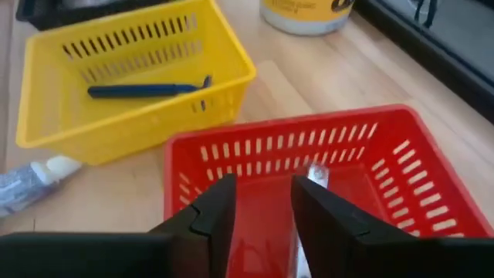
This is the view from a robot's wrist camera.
the move, not forward, that aims the claw at the small yellow plastic basket at (167, 42)? Roughly is fine. Answer: left 85 mm and up 60 mm
Which way to the red plastic basket at (394, 176) from the tool tip, left or right? Answer: right
Question for the scene: gripper goes 120 mm ahead in its facing direction — is the red plastic basket at (394, 176) still beyond it? True or false? Answer: false
